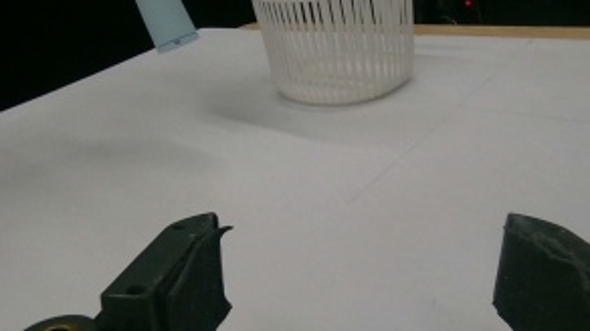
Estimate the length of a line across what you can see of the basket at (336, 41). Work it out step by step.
Real span ≈ 11.9 cm
Opposite edges: (265, 47), (413, 47)
Apparent span = 413 - 265 = 148 px
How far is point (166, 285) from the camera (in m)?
0.07
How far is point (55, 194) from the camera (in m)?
0.32
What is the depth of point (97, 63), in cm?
68.1
